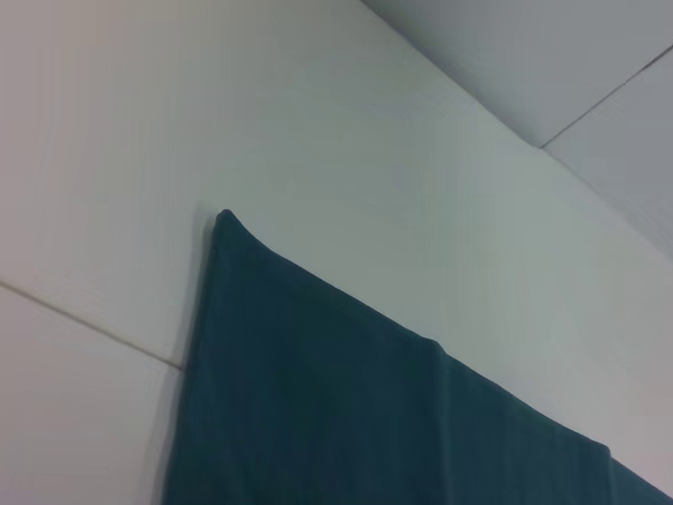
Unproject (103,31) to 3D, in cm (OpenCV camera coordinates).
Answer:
(-14.6, -13.8, 44.2)

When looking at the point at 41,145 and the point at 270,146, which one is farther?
the point at 270,146

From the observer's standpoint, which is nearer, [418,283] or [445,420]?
[445,420]

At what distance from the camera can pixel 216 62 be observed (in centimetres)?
51.3

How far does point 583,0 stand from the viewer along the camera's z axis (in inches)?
31.36

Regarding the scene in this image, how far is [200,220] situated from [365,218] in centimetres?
16.3

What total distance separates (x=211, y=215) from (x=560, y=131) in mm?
641

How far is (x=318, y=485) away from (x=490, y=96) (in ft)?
2.138

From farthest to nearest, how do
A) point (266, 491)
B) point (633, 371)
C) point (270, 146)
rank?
point (633, 371)
point (270, 146)
point (266, 491)

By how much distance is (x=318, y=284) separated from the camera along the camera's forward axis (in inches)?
17.32

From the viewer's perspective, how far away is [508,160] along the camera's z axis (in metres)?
0.827

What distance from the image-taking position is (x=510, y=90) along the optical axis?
2.889 ft

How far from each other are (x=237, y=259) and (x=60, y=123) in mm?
117

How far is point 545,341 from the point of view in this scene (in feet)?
2.022

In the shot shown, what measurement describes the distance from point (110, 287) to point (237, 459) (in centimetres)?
10.0

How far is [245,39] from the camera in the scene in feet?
1.848

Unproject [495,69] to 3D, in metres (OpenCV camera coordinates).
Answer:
(0.192, -0.221, 0.862)

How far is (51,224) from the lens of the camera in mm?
328

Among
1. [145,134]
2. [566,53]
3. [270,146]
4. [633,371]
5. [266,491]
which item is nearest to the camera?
[266,491]

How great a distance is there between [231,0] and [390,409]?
1.205 feet

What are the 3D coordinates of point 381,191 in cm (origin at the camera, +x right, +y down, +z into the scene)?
(3.6, -5.0, 57.2)

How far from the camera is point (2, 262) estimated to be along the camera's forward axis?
299mm

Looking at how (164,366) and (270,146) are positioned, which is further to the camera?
(270,146)
